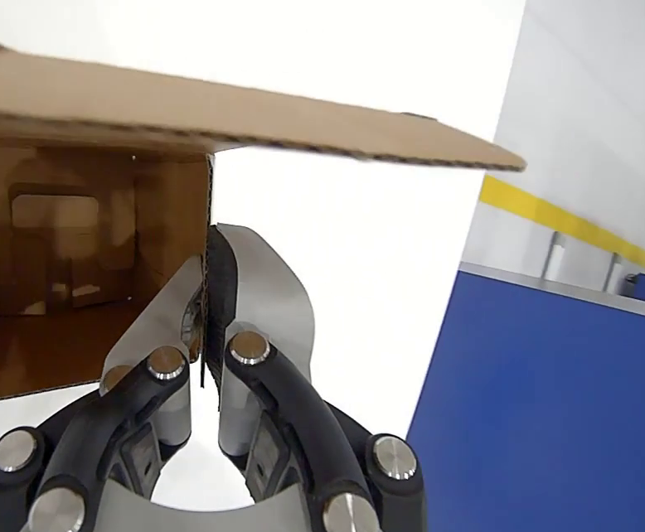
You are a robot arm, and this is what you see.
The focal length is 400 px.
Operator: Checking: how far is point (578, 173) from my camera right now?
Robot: 202.9cm
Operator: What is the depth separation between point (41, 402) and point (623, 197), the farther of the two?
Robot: 221.0cm
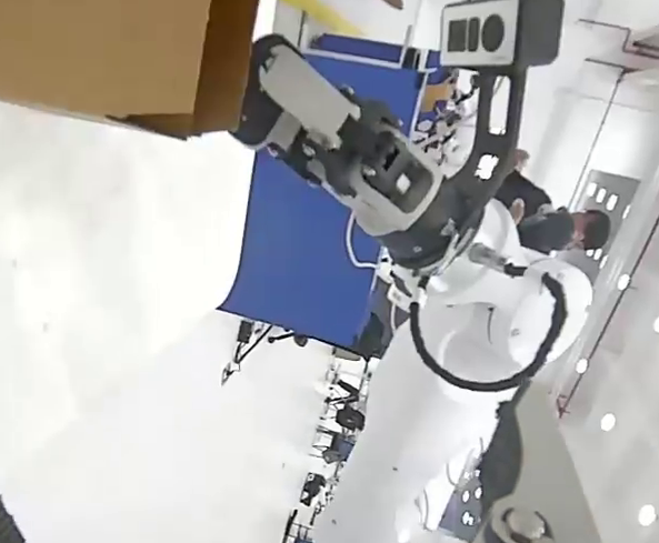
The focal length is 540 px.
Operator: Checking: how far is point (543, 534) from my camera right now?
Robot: 8.3cm
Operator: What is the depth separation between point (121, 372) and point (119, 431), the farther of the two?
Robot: 176.4cm
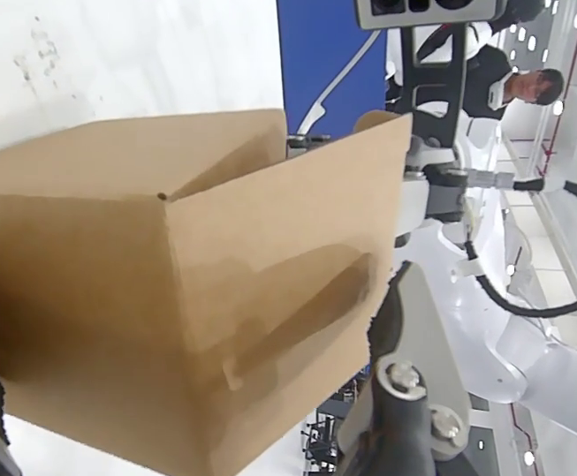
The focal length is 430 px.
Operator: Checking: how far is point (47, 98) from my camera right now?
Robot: 14.4cm
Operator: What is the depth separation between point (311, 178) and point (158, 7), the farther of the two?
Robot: 12.2cm
